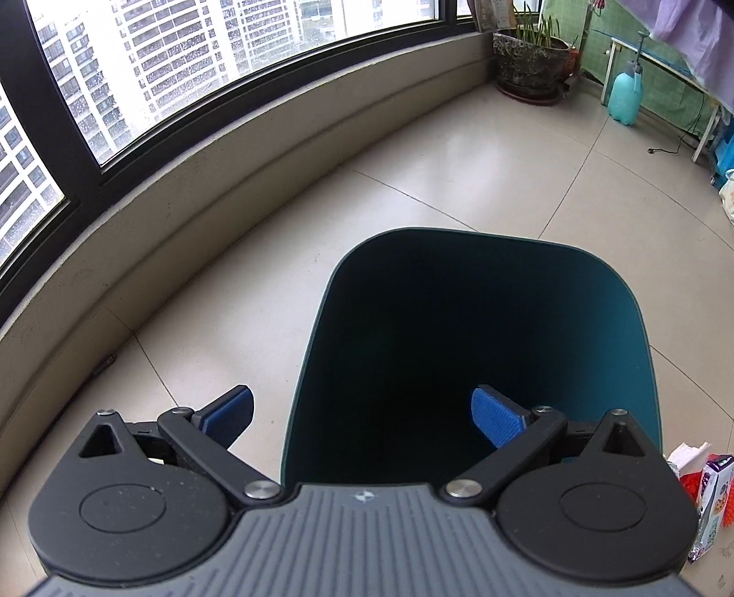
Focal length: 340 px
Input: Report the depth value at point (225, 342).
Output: Roughly 525 mm.
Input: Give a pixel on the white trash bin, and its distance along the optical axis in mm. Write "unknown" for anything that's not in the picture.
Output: unknown
